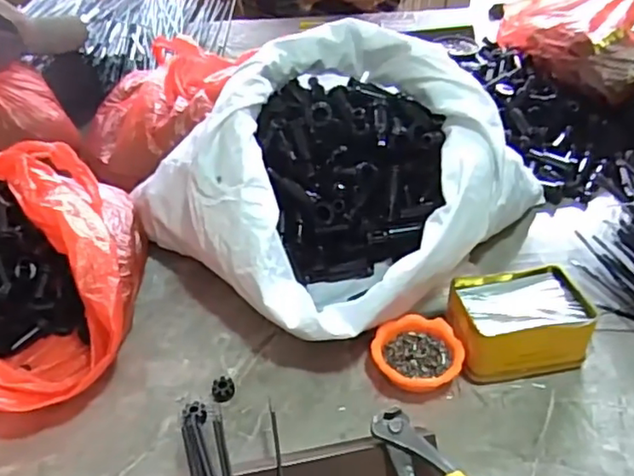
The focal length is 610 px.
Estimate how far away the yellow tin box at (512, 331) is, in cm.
54.2
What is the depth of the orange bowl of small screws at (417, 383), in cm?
52.6
